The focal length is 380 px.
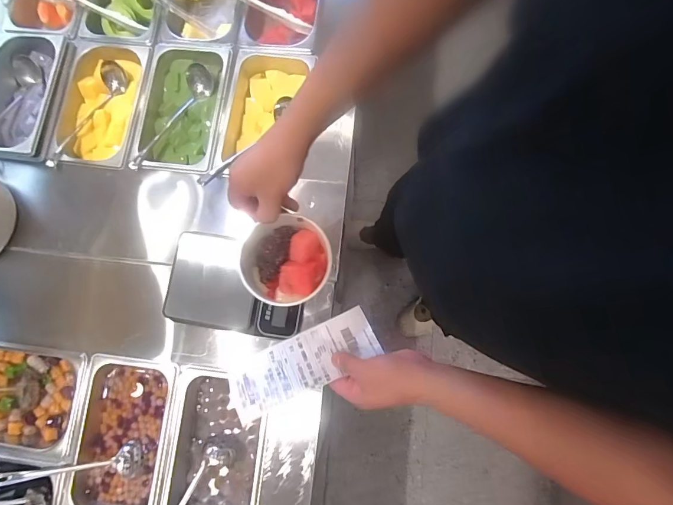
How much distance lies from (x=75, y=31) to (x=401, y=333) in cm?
122.9

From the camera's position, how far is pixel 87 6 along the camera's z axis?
2.514 feet

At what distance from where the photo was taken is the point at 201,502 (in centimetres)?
63.9

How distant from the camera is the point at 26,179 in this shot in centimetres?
70.1

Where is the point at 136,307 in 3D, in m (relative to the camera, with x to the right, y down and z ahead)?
(-0.359, 0.098, 0.683)

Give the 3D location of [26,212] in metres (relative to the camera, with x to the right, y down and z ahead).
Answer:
(-0.565, -0.072, 0.694)

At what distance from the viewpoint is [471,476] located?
126.3 centimetres

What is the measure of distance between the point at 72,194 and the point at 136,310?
248mm

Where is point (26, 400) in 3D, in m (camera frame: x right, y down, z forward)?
(-0.518, 0.247, 0.634)

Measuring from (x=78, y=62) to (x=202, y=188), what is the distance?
14.85 inches

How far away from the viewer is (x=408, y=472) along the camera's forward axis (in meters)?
1.300

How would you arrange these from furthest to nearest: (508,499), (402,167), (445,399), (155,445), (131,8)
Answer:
(402,167), (508,499), (131,8), (155,445), (445,399)

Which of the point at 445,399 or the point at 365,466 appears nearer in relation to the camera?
the point at 445,399

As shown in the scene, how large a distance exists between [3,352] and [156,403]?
0.285m

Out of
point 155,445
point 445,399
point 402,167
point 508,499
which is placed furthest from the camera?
point 402,167

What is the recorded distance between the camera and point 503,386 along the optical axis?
402 mm

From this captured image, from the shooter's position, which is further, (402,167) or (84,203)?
(402,167)

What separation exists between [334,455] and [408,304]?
0.585 meters

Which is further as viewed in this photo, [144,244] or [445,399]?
[144,244]

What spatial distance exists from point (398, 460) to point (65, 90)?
1.390 m

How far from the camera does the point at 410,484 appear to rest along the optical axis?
1294 mm

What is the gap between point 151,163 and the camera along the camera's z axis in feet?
2.315

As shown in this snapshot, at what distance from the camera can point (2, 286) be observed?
664 millimetres
